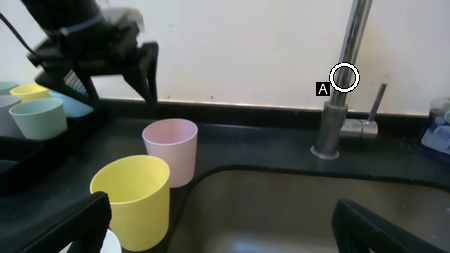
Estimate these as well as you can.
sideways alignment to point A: Right 6.8 in
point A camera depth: 13.3 in
